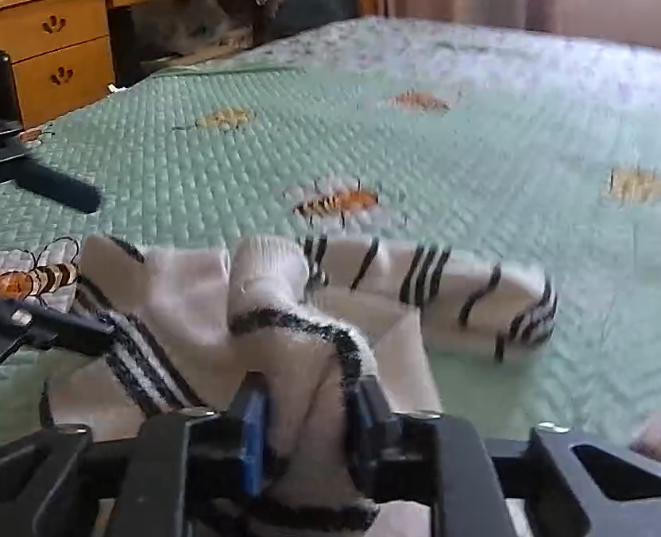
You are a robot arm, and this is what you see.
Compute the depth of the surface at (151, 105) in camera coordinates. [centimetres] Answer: Close to 100.6cm.
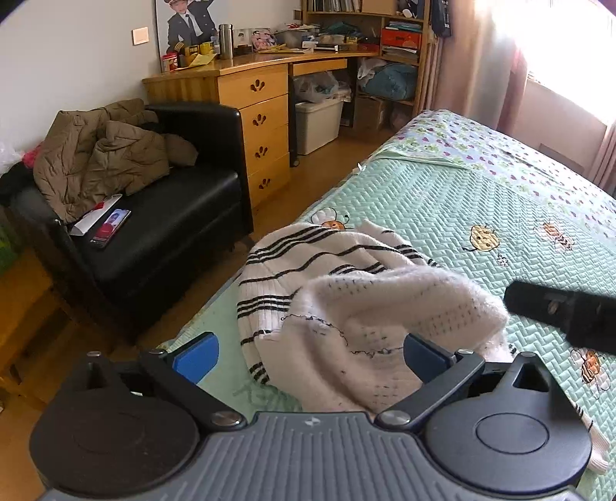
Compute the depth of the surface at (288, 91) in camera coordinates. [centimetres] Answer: Close to 129.5cm.
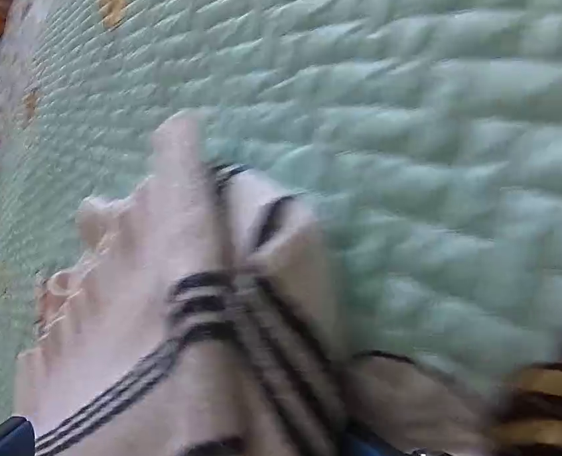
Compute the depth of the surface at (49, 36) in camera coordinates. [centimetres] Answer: Close to 60.0cm.
